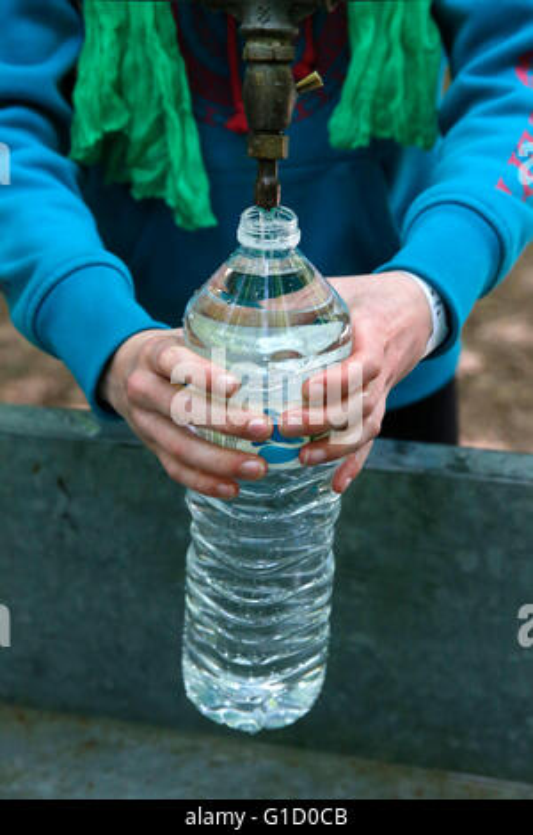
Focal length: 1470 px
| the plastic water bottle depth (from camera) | 85.4 cm |
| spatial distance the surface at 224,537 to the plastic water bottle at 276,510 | 3.5 cm |
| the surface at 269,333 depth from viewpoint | 71.2 cm |
